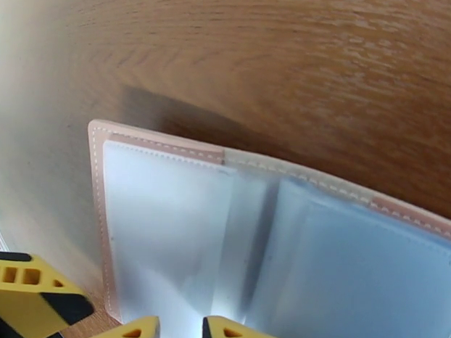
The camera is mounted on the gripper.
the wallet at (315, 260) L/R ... right
